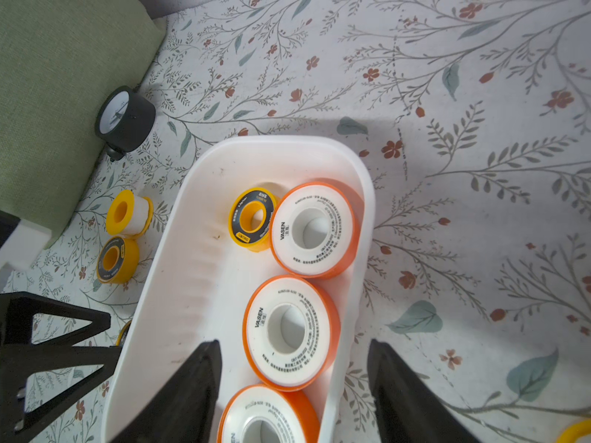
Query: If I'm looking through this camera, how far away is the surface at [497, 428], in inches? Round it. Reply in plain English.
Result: The depth of the surface at [497, 428] is 6 inches.
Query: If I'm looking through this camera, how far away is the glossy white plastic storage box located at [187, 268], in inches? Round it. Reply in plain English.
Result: The depth of the glossy white plastic storage box located at [187, 268] is 9 inches.
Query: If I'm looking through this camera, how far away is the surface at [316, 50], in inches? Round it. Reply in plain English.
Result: The depth of the surface at [316, 50] is 11 inches.
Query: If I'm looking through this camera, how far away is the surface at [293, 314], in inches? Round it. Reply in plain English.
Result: The depth of the surface at [293, 314] is 8 inches.
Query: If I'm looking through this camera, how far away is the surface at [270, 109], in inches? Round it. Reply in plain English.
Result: The depth of the surface at [270, 109] is 11 inches.
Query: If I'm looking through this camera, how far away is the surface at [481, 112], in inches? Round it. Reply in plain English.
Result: The depth of the surface at [481, 112] is 7 inches.
